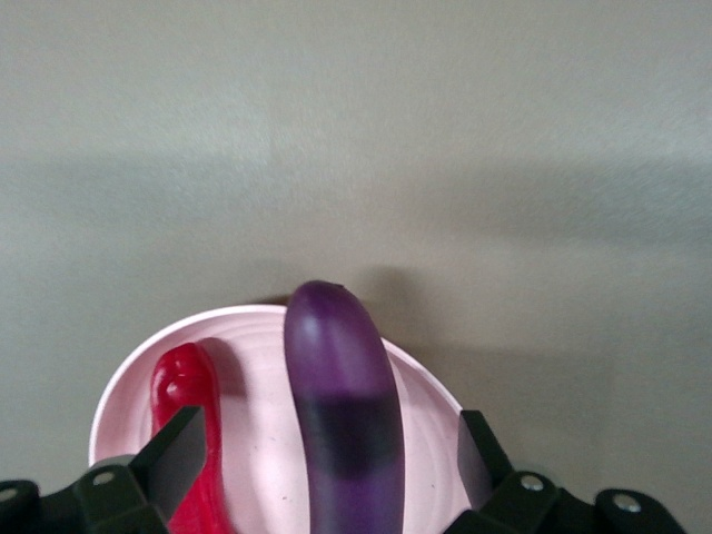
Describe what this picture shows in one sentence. A pink plate holding a purple eggplant and a red pepper sits on a plain grey surface, with the black jaws of a gripper reaching in from the bottom.
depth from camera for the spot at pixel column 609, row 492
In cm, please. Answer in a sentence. The distance between the lens and the spot at pixel column 609, row 492 is 10.0 cm.
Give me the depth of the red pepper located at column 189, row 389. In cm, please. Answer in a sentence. Seen from the camera, the red pepper located at column 189, row 389 lies at a depth of 18.8 cm.
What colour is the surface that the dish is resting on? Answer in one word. Grey
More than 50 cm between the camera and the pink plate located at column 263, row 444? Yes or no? no
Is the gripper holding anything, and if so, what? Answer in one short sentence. The gripper's jaws are open and it doesn't appear to be holding anything.
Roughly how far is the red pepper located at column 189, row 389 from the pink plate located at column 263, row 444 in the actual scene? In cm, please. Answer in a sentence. Taking depth into account, the red pepper located at column 189, row 389 and the pink plate located at column 263, row 444 are 5.3 cm apart.
